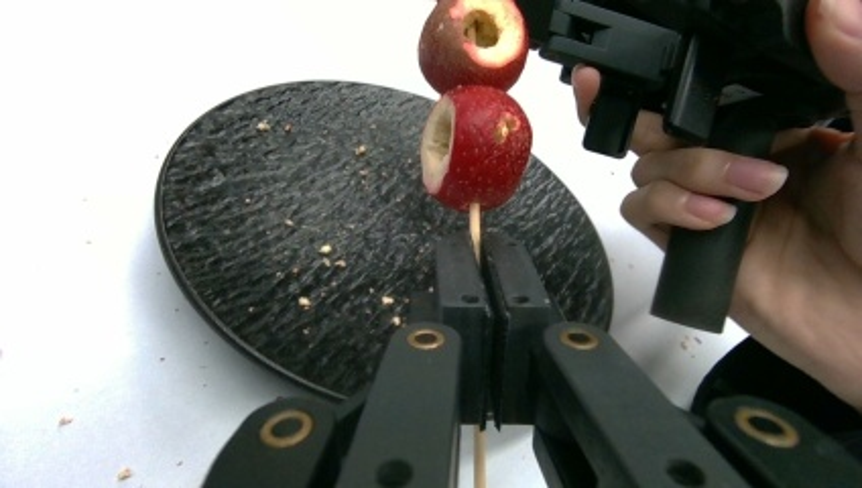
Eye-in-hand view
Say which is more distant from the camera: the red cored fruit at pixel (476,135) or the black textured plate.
The black textured plate is the more distant one.
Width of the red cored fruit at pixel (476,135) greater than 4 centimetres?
No
